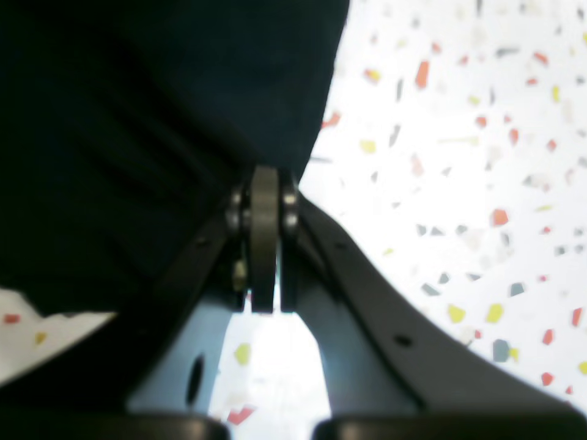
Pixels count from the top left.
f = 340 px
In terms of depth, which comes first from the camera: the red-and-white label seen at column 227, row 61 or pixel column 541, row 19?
not in the image
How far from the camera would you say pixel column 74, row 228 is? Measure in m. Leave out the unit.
0.167
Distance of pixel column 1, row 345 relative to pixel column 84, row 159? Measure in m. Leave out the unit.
0.105
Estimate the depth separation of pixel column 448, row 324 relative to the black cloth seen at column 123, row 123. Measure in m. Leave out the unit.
0.040
